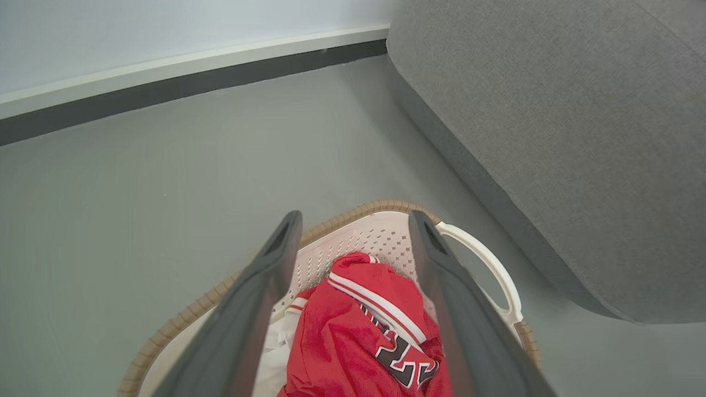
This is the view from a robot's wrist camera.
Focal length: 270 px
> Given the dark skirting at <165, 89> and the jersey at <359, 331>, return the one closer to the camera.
jersey
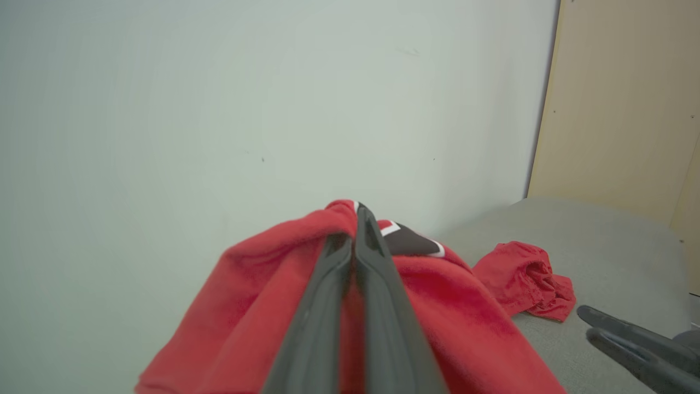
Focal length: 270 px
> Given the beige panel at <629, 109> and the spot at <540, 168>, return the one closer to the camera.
beige panel at <629, 109>
